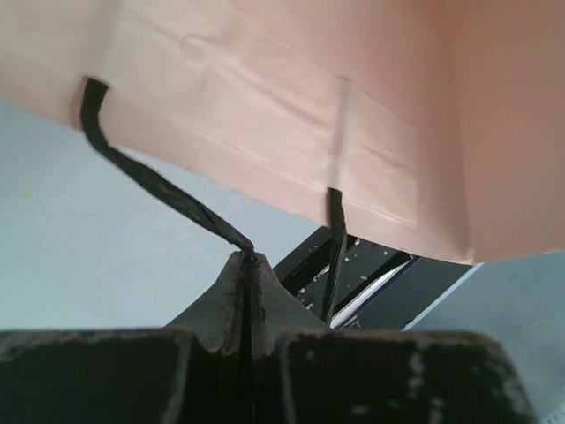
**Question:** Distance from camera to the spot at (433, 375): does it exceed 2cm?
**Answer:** Yep.

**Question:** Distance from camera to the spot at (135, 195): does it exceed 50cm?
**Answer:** Nope.

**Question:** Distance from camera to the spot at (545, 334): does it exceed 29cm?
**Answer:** Yep.

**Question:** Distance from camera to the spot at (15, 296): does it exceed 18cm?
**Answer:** Yep.

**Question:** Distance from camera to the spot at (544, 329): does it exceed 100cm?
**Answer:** Nope.

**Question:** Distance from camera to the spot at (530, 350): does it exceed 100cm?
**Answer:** Nope.

